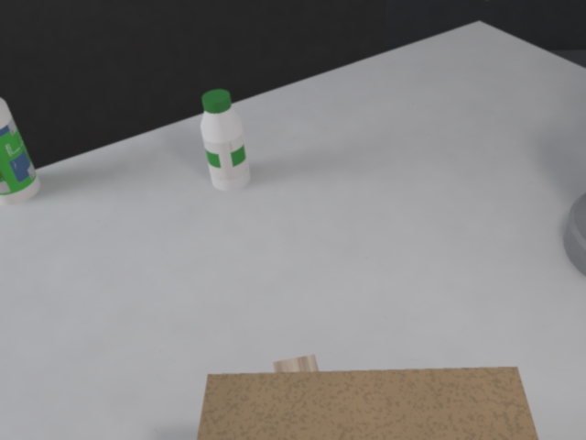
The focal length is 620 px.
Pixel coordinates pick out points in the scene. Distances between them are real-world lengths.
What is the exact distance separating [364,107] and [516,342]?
418 millimetres

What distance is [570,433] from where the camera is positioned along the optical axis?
0.457 metres

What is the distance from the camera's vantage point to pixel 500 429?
375 millimetres

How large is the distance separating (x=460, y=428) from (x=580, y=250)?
26.4 centimetres

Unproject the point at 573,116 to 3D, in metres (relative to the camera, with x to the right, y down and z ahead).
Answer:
(0.351, -0.129, 0.780)

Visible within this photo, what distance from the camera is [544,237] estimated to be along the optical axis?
617mm

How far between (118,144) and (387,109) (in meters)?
0.361

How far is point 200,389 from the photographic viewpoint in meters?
0.516

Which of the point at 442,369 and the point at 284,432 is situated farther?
the point at 442,369

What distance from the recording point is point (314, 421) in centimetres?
39.1

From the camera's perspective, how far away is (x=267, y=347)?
0.542 meters

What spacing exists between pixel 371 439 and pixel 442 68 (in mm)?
661

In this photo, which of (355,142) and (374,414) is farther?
(355,142)

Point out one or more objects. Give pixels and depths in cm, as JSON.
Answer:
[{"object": "bottle", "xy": [224, 142], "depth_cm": 68.2}]

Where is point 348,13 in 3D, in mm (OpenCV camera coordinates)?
(110, -408, 1233)

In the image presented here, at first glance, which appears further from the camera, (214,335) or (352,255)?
(352,255)

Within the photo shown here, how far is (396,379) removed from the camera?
40.9 cm

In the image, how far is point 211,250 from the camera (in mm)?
647
